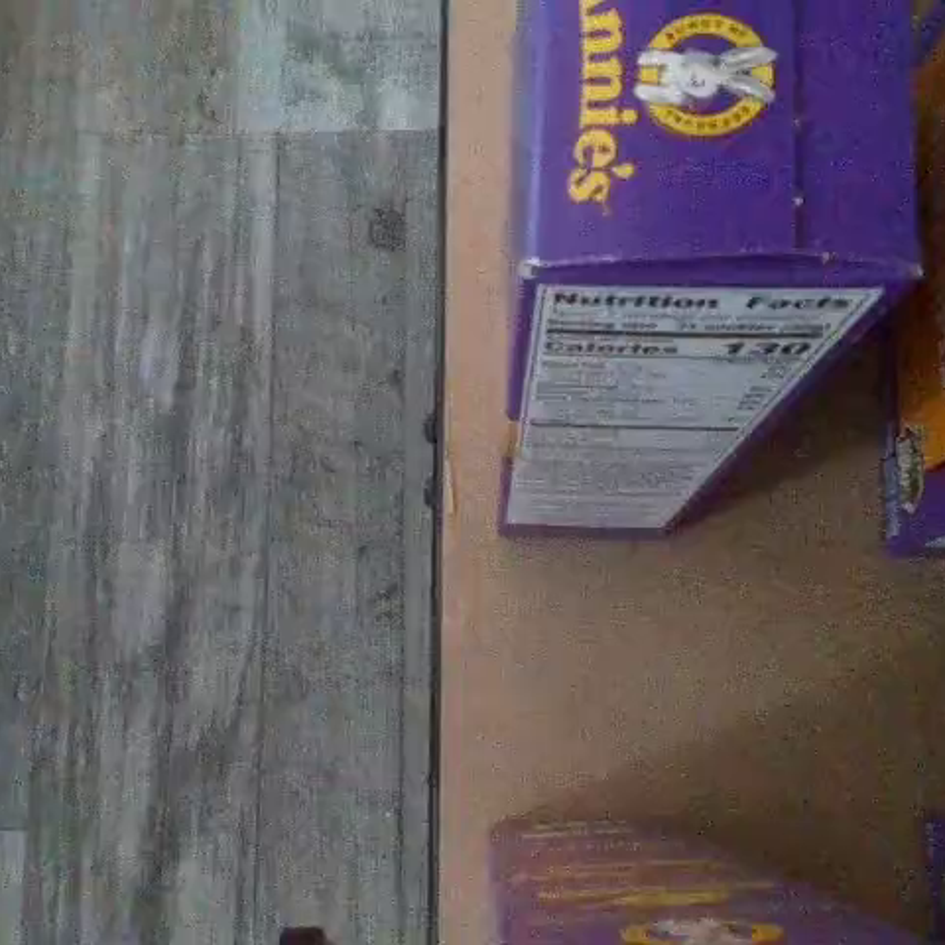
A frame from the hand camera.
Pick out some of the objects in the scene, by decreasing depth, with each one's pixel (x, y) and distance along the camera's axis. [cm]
1. purple cracker box: [583, 882]; 19.2 cm
2. purple cracker box: [715, 199]; 13.9 cm

